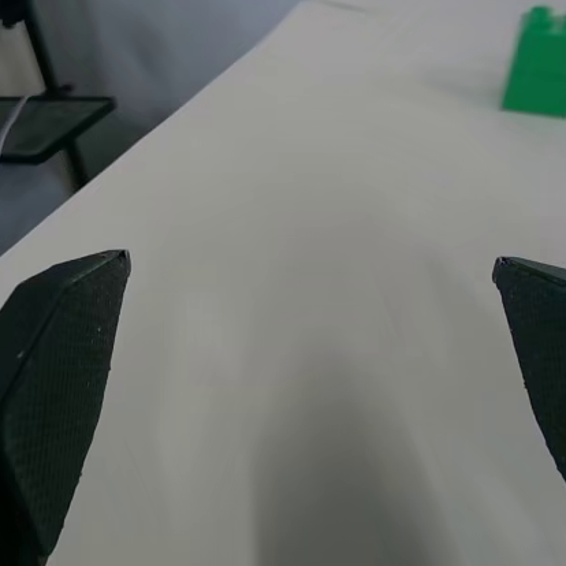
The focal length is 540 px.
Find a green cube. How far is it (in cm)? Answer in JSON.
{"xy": [555, 47], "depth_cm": 24.2}
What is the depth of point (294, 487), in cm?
12.2
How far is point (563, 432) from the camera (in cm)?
7.9
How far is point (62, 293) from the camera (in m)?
0.074
